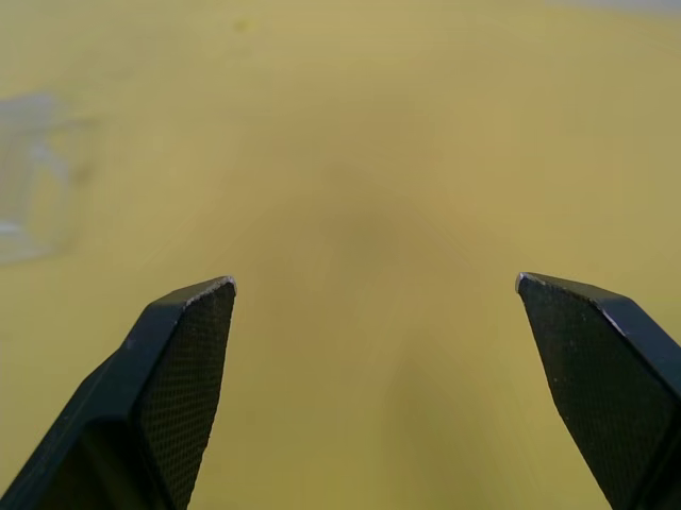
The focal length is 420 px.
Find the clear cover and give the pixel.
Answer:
(32, 175)

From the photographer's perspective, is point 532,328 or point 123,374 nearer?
point 123,374

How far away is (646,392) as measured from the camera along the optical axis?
6.0cm

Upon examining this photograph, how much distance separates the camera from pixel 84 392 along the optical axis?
2.31 inches

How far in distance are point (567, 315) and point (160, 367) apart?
7.4cm

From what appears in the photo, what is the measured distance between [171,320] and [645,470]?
77 millimetres

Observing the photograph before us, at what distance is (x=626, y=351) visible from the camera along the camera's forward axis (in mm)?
64

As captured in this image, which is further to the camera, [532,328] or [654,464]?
[532,328]

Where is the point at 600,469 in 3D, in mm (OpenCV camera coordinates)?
(45, 38, 71)

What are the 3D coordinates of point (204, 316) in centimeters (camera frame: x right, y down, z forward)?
(-2.7, 1.3, 8.2)

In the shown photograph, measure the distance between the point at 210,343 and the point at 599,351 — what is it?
0.073 m

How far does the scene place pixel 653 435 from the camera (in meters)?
0.059

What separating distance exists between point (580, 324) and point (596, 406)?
0.047 feet

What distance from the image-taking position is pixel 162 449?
62 mm

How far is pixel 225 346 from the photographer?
9.6 centimetres

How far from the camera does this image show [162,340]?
6.5 centimetres

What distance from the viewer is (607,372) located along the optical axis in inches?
2.72

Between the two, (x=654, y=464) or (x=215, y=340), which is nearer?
(x=654, y=464)
